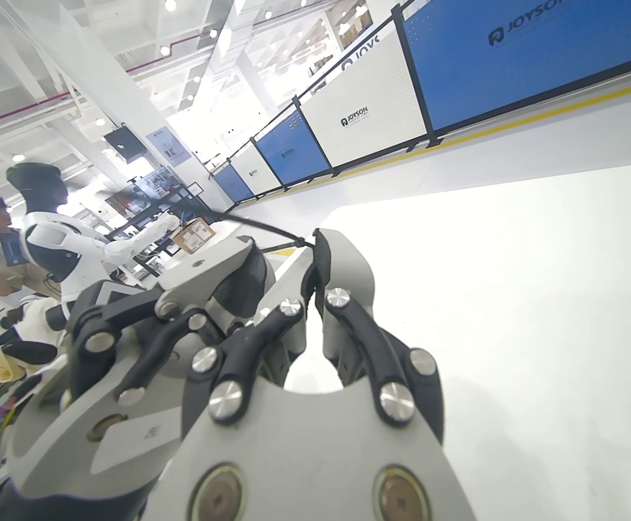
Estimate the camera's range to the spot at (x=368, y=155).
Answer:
Depth: 260.7 centimetres.
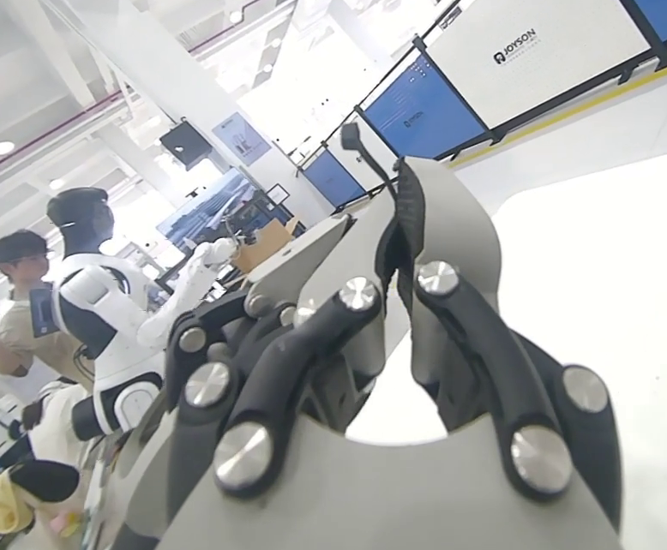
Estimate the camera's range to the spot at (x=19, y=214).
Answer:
Depth: 586.6 centimetres.
